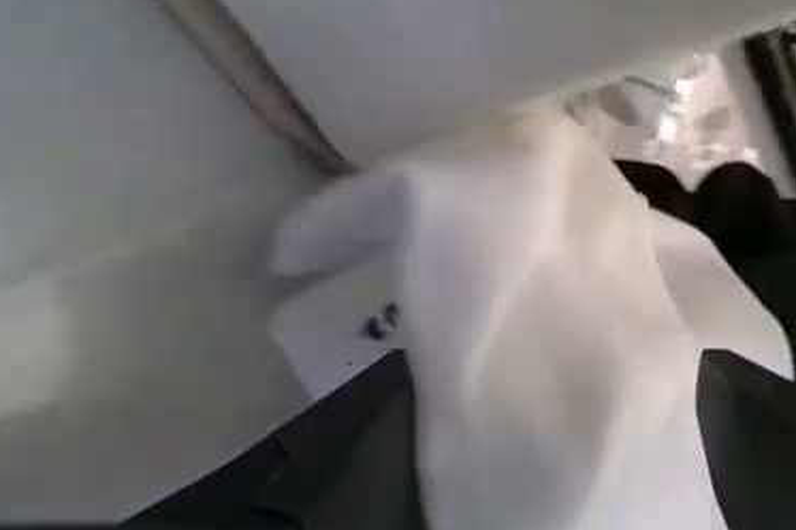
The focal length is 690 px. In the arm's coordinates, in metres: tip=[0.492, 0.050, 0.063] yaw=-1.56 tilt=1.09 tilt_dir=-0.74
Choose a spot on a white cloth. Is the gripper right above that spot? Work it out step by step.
White cloth: pixel (551, 379)
Spot straight below the gripper: (536, 392)
Gap right in the image ≈ 0.003 m
Gap up in the image ≈ 0.002 m
Image right, in the arm's axes = (cos(yaw), sin(yaw)) = (cos(-1.56), sin(-1.56)) = (0.011, -1.000)
Image up, in the arm's axes = (-sin(yaw), cos(yaw)) = (1.000, 0.011)
Move = gap right × image right + gap up × image up = 0.003 × (0.011, -1.000) + 0.002 × (1.000, 0.011) = (0.002, -0.003) m
Goal = tip + move = (0.492, 0.050) + (0.002, -0.003) = (0.494, 0.047) m
Length of the move = √(0.002² + (-0.003)²) = 0.004 m
Lined up (within 0.02 m)? 0.004 < 0.02, so yes
